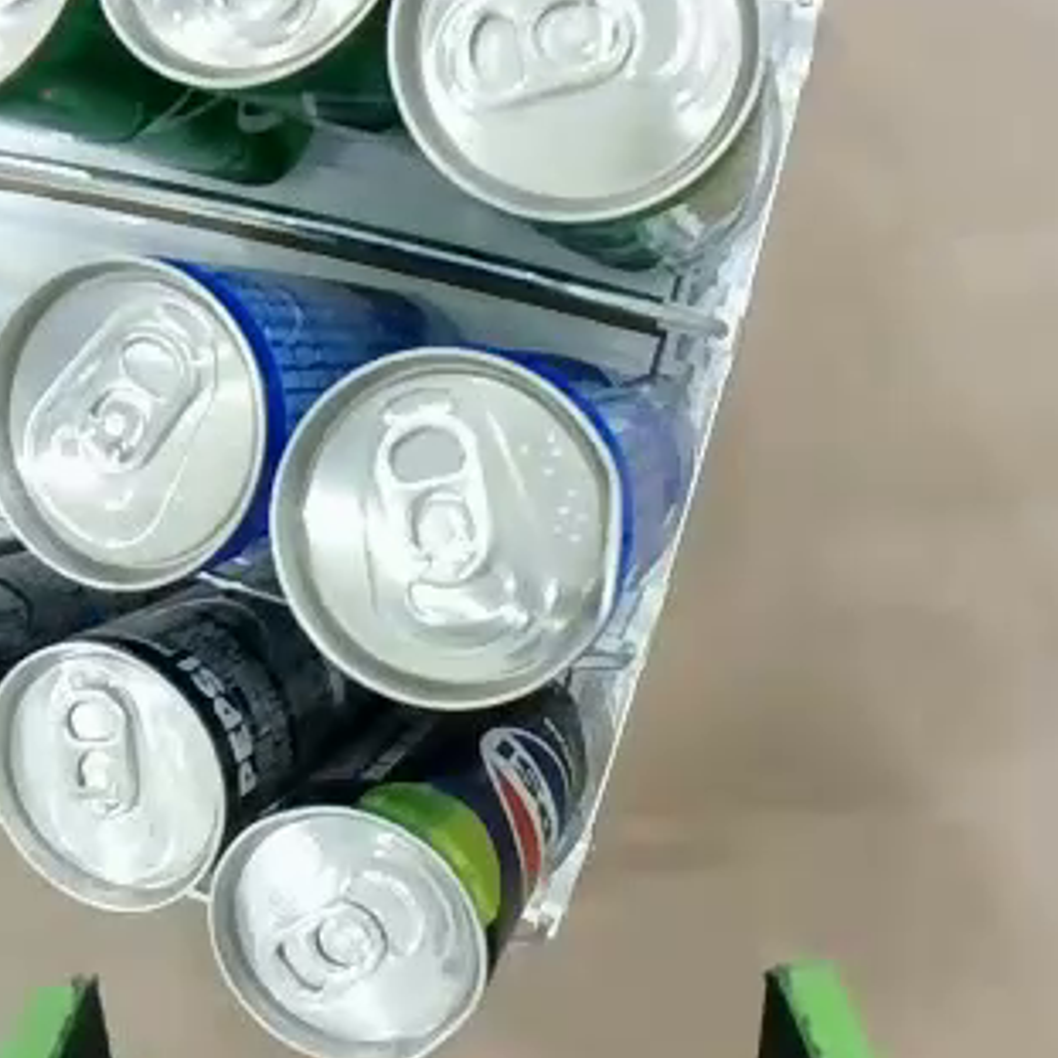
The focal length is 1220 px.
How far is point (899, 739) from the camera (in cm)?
30.2
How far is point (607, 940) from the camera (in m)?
0.34
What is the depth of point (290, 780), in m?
0.23
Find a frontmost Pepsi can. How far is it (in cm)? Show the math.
Pixel: (348, 930)
Opposite edges: (332, 762), (500, 958)
Size in pixels = √((500 − 332)² + (958 − 762)²) = 258 px
Physical size ≈ 4.8 cm
Distance from the camera = focal length × physical size ÷ size in pixels = 1220 × 4.8 ÷ 258 = 22.7 cm
